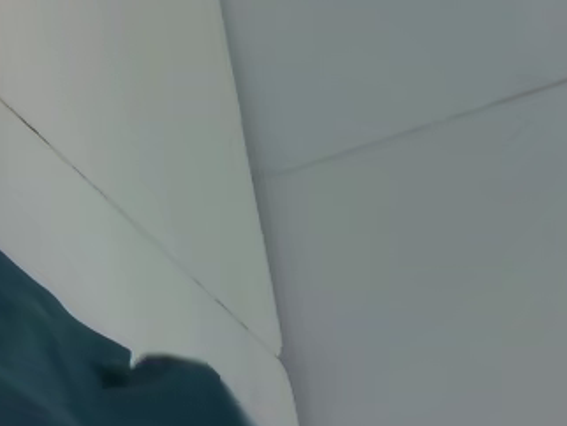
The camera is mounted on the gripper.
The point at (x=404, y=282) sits 38.6 in from the camera.
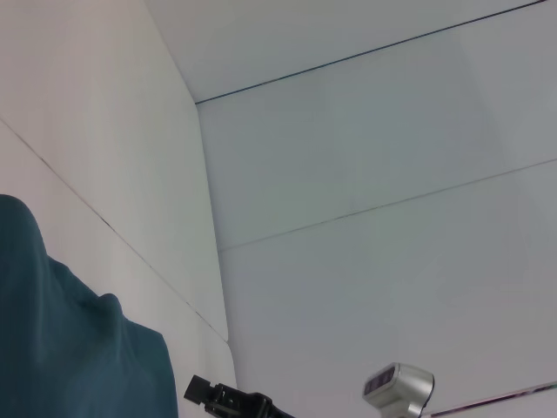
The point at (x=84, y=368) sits 16.5 in from the camera.
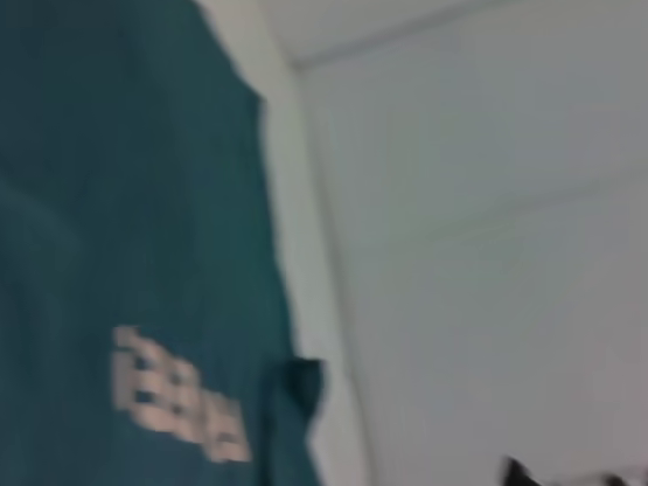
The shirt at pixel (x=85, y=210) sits 16.2 in from the camera.
